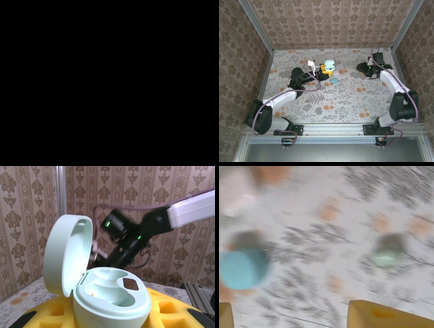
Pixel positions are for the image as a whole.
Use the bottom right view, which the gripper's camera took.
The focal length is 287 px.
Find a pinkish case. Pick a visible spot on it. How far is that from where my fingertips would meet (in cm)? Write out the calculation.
Where the fingertips would meet: at (290, 314), depth ~ 9.3 cm
Pinkish case: at (235, 190), depth ~ 28.6 cm
Ahead = object depth - fingertip depth = 28.6 - 9.3 = 19.3 cm
Right of the fingertips ~ -5.3 cm
Down from the fingertips ~ -5.0 cm
Distance = sqrt(ahead**2 + right**2 + down**2) = sqrt(19.3**2 + (-5.3)**2 + (-5.0)**2) = 20.6 cm
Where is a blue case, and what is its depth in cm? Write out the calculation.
Position in the image: (243, 268)
Edge pixels: (241, 249), (246, 288)
Size in the image = sqrt((246 - 241)**2 + (288 - 249)**2) = 39 px
Physical size ~ 3.9 cm
Distance = focal length * physical size / size in the image = 287 * 3.9 / 39 = 28.7 cm
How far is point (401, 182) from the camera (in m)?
0.20
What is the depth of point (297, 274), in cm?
27.4
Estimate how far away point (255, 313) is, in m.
0.32
